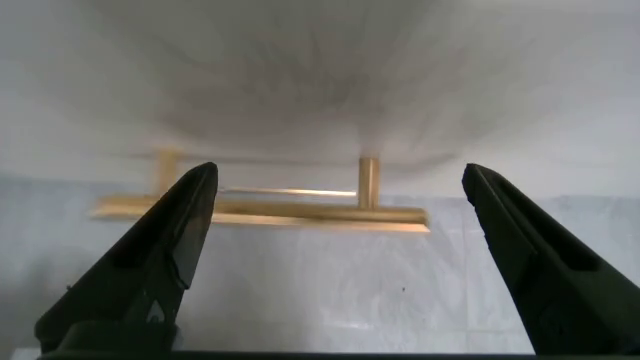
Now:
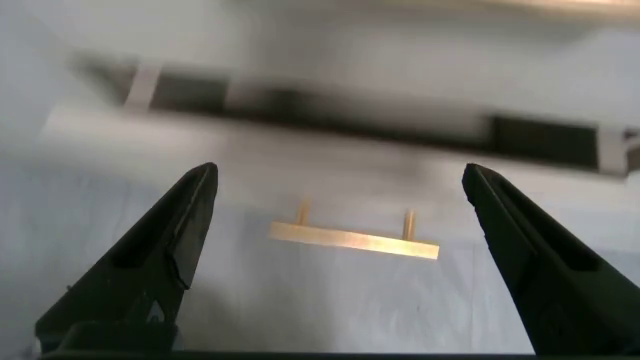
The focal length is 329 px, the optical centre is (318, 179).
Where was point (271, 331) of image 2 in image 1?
[229, 332]
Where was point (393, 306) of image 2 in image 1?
[373, 288]
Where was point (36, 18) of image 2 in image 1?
out of view
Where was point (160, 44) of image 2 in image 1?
out of view
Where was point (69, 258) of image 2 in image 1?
out of view
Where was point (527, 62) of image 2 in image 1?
out of view
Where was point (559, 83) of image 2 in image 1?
out of view
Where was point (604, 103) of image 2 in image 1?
out of view
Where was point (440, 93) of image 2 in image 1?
out of view
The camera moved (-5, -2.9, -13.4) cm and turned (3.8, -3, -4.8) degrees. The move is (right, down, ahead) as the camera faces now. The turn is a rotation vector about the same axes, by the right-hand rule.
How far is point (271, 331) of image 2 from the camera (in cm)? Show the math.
Same point in image 1: (229, 332)
Lens distortion: small
Corrected for the turn = (229, 332) rotated by (-3.8, 3, 4.8) degrees = (231, 349)
Disparity in x = 231 - 271 = -40 px
Pixels from centre = 231 - 318 = -87 px
Depth = (focal length * move right - pixels from centre * move ahead) / disparity = (329 * (-5) - (-87) * (-13.4)) / (-40) = (-1645 - 1165.8) / (-40) = -2810.8 / (-40) = 70.3 cm
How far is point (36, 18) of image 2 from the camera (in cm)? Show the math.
Same point in image 1: out of view, so can't triangulate
Depth ≈ 16.6 cm
